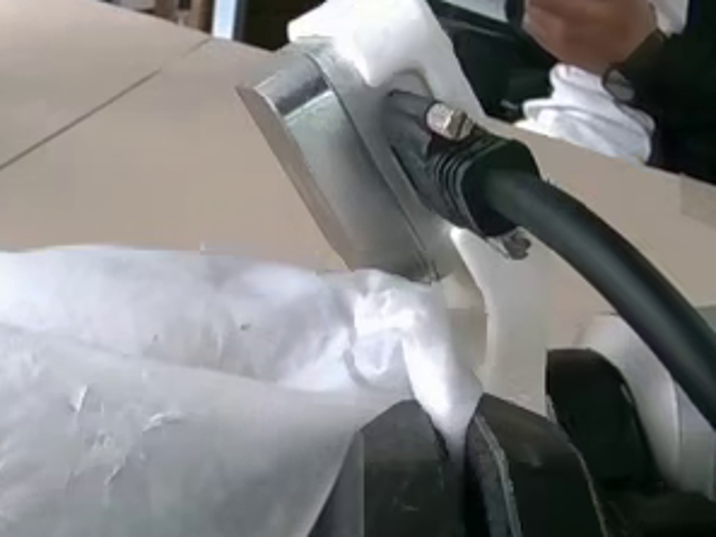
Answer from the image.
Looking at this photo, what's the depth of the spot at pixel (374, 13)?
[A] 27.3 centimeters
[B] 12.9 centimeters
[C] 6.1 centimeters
B
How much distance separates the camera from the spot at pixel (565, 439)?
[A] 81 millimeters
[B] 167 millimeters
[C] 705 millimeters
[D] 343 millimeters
A
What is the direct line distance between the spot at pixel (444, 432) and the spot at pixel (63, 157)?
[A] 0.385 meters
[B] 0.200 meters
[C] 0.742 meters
A
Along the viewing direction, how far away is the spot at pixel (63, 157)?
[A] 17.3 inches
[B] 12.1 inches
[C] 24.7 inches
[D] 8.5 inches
A
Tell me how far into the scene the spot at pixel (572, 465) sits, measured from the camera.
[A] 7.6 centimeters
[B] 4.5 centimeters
A
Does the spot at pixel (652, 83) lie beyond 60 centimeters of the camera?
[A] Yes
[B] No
A
